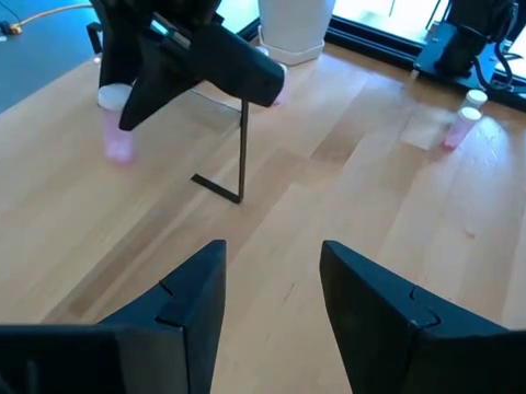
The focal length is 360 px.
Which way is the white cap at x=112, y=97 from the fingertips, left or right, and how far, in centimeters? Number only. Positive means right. -10.6
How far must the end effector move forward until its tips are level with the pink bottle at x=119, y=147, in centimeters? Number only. 20.0
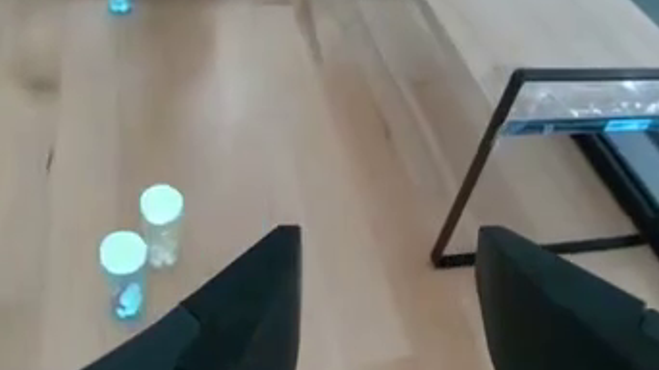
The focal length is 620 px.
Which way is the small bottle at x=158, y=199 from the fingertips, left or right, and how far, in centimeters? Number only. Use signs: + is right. -11.7
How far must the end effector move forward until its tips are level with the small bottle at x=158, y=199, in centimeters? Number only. 26.9
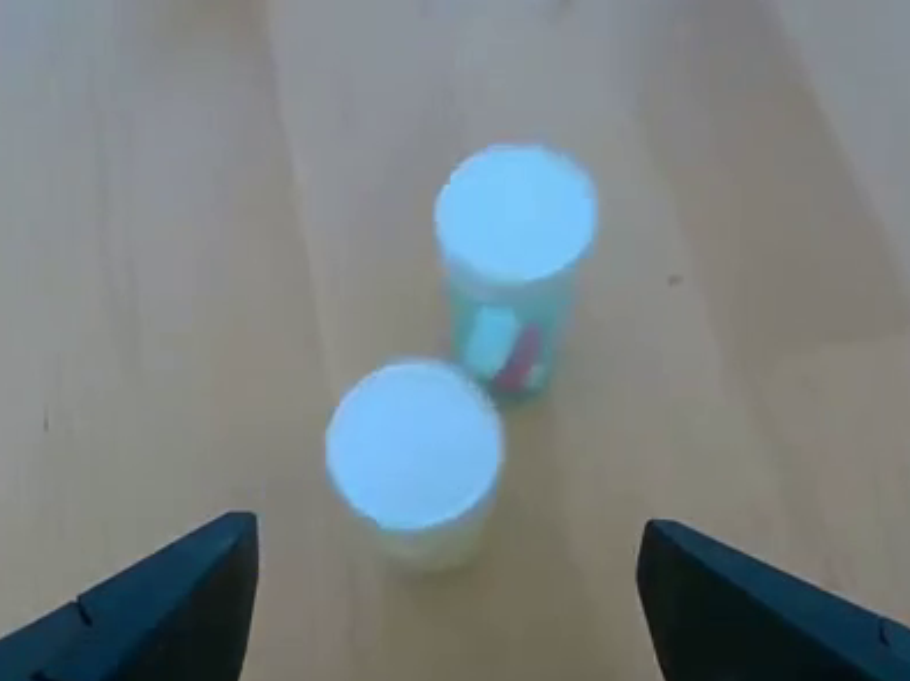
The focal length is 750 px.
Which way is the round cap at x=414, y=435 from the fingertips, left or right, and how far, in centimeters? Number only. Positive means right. -0.5
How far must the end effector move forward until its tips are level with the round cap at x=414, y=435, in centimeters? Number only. 1.1
